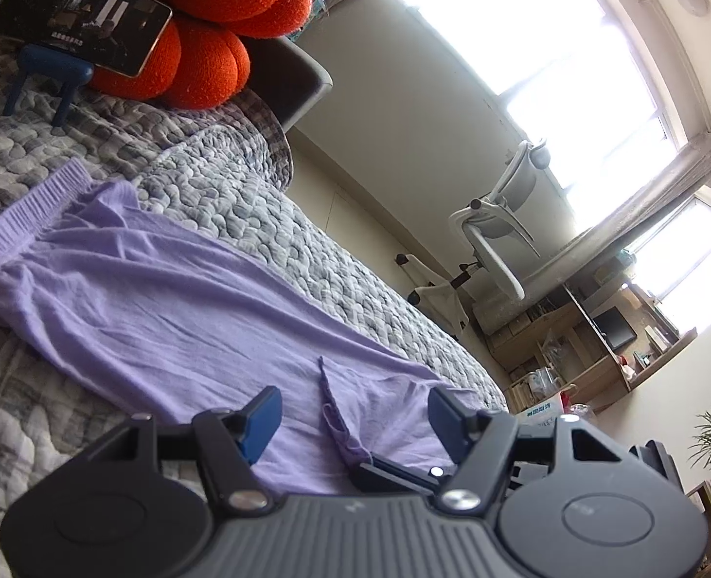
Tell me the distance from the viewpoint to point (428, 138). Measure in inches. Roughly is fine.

78 in.

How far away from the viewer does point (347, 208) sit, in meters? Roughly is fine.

1.98 m.

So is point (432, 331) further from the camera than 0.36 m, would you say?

Yep.

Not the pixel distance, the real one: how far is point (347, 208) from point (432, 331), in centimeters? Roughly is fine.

157 cm.

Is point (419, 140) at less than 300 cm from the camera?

Yep.

